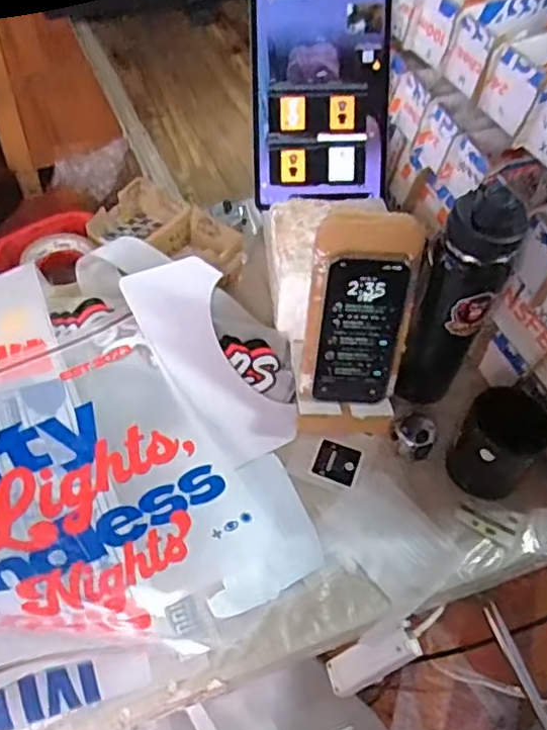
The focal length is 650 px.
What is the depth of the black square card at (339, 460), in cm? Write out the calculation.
Opposite edges: (315, 455), (358, 471)
Actual size ~ 5.0 cm
Apparent size = sqrt((358 - 315)**2 + (471 - 455)**2) = 46 px
Distance = focal length * actual size / apparent size = 650 * 5.0 / 46 = 70.7 cm
